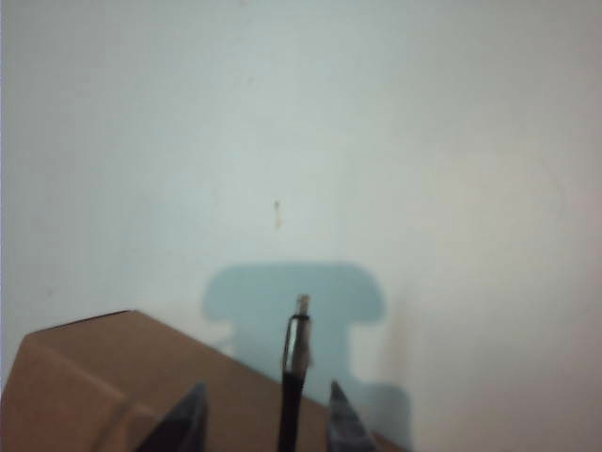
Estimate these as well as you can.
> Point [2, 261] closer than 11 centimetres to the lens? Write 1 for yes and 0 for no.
0
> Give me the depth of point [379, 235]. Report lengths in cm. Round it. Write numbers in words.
Twenty centimetres
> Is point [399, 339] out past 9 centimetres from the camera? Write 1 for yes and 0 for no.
1
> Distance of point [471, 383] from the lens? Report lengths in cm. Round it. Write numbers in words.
Nineteen centimetres
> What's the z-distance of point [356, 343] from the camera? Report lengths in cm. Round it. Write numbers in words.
Twenty centimetres
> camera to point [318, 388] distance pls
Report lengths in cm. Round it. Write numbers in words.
Twenty centimetres
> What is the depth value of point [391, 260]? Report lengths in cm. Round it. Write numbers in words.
Twenty centimetres
